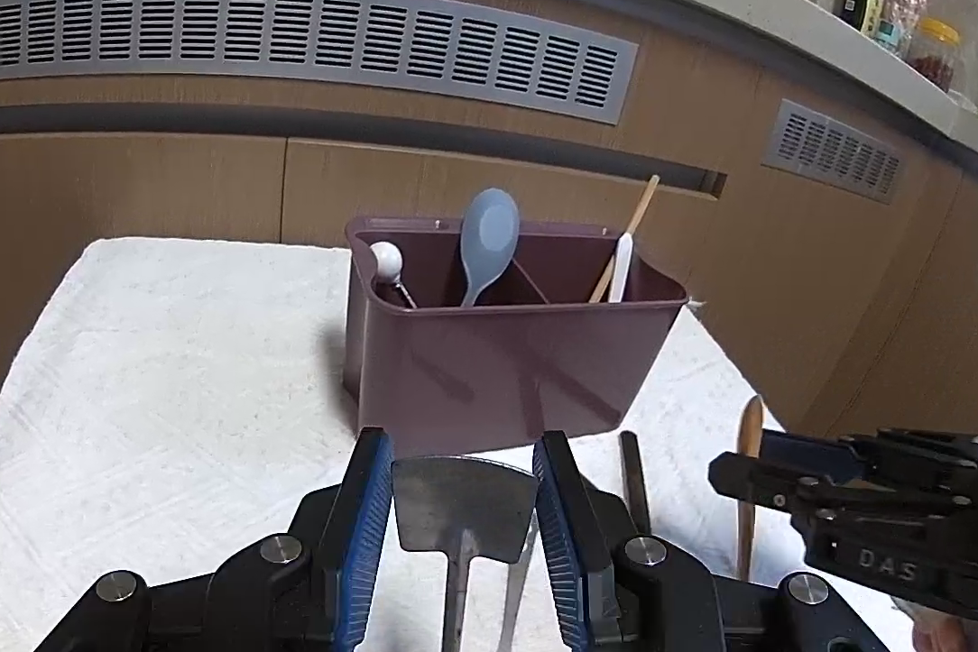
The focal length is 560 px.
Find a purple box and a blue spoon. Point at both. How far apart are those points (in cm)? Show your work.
Purple box: at (494, 355), depth ≈ 27.2 cm
Blue spoon: at (487, 242), depth ≈ 31.0 cm
Gap across the image ≈ 6.0 cm
Depth gap = 31.0 - 27.2 = 3.8 cm
Straight-line distance = sqrt(gap across the image^2 + depth gap^2) = sqrt(6.0^2 + 3.8^2) = 7.1 cm
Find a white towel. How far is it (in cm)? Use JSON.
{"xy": [143, 409], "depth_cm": 28.2}
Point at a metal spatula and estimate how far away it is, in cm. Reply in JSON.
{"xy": [463, 527], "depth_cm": 12.2}
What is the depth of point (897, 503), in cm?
13.5
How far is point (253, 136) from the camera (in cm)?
43.6
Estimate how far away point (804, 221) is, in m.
0.592
